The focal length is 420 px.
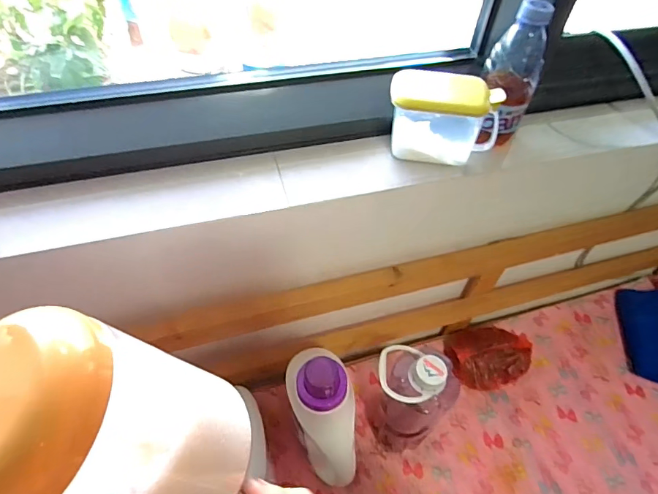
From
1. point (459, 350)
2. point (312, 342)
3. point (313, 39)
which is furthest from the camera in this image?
point (313, 39)

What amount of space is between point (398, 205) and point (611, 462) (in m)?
0.61

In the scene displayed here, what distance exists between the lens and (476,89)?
0.47m

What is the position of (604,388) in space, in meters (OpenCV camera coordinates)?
(0.520, 0.267, 0.796)

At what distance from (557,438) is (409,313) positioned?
0.36 m

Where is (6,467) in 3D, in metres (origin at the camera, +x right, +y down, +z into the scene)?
(-0.122, 0.083, 0.160)

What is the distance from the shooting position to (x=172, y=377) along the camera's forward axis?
0.833 feet

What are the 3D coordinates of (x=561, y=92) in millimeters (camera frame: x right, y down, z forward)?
(326, -217, 591)

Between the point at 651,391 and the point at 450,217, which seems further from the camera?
the point at 651,391

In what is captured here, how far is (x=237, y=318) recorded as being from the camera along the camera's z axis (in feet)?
1.76

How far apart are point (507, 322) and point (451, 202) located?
426mm

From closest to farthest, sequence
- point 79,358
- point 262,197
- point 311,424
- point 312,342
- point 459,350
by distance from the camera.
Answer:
point 79,358 → point 262,197 → point 311,424 → point 312,342 → point 459,350

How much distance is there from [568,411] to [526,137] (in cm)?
50.9

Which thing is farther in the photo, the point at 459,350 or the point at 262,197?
the point at 459,350

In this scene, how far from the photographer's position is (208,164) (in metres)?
0.51

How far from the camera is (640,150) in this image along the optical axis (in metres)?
0.57

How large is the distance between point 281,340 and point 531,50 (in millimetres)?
518

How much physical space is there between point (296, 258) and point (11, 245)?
1.079ft

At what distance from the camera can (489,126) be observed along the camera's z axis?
0.51 metres

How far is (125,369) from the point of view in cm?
23.5

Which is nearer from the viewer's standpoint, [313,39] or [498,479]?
[498,479]

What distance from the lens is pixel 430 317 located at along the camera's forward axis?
723 millimetres

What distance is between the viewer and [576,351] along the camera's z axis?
84.1 cm
